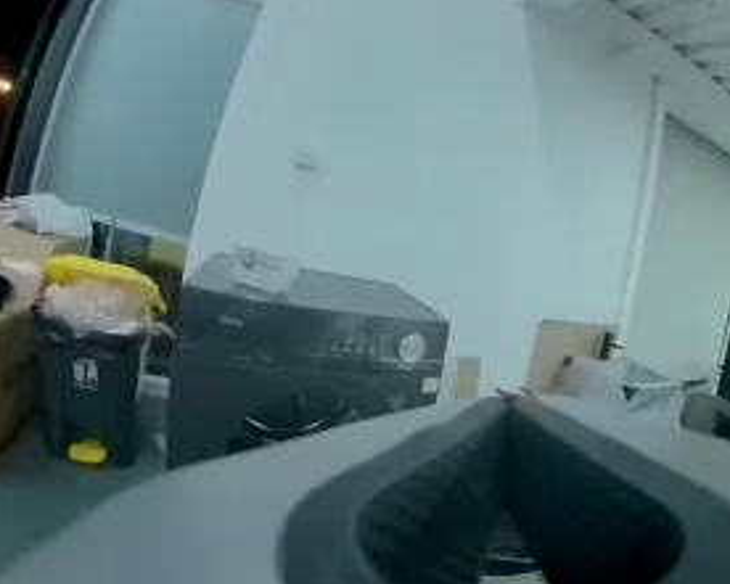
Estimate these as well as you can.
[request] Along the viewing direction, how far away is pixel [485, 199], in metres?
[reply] Looking through the camera, pixel [485, 199] is about 1.78 m away.
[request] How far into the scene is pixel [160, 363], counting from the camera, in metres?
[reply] The distance between the lens and pixel [160, 363] is 2.19 m.
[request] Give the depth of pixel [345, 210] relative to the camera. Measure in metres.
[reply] Along the camera's viewing axis, pixel [345, 210] is 1.69 m out.
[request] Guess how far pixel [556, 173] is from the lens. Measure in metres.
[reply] Pixel [556, 173] lies at roughly 1.82 m from the camera.
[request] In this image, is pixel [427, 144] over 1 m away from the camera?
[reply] Yep
